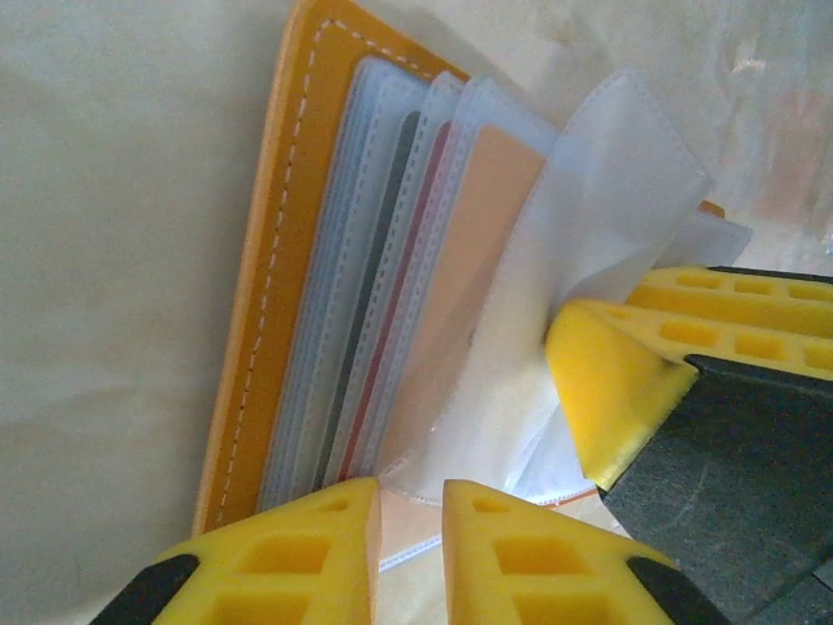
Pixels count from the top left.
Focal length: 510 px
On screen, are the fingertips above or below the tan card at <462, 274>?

Below.

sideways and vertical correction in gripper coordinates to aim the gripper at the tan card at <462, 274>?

Right: 1.0 centimetres and up: 3.6 centimetres.

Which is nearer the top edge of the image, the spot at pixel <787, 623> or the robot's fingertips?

The robot's fingertips.

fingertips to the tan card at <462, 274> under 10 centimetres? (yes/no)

Yes.

